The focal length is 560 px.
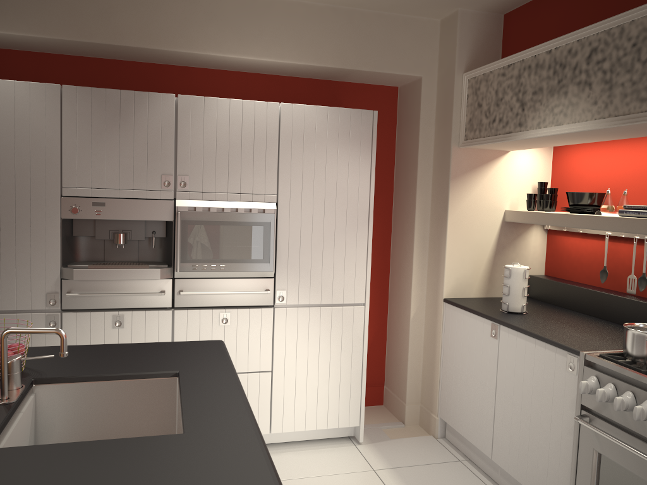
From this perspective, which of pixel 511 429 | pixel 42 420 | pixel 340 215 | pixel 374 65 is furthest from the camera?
pixel 374 65

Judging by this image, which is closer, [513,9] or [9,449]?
[9,449]

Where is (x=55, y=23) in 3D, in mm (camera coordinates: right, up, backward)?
(-1612, 1303, -3375)

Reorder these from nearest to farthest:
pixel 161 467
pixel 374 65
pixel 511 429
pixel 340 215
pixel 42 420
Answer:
pixel 161 467
pixel 42 420
pixel 511 429
pixel 340 215
pixel 374 65

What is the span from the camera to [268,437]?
149 inches

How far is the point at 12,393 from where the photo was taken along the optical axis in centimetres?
179

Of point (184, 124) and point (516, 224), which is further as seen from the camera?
point (516, 224)

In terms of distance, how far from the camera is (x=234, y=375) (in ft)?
6.79

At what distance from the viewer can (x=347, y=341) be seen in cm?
375

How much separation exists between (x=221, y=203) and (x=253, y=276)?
0.50 m

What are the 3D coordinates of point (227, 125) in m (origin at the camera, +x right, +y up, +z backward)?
(-0.59, 0.69, -3.41)

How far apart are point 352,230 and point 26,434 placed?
7.56ft

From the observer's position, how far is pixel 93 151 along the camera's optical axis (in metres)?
3.22

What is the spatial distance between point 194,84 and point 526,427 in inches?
123

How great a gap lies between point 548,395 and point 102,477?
2.32 metres

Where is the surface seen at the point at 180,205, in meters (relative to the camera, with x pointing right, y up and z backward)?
(-0.86, 0.20, -3.35)

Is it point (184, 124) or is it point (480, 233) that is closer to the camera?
point (184, 124)

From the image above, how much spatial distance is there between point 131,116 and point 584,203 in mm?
2789

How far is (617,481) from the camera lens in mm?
2463

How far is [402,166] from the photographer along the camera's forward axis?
14.3 ft

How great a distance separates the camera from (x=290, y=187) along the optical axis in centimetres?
355

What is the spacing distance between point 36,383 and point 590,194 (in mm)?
3137

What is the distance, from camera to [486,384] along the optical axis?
344 centimetres
